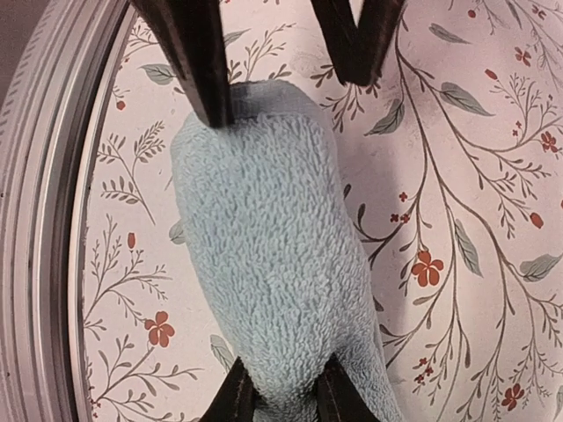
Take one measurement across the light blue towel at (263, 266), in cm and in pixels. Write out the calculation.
Physical span ≈ 4.6 cm
Edges: (200, 284), (359, 241)
Span in pixels = √((359 - 200)² + (284 - 241)²) = 165 px
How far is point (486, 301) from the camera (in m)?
0.11
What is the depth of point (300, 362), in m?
0.07
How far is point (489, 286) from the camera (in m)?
0.11
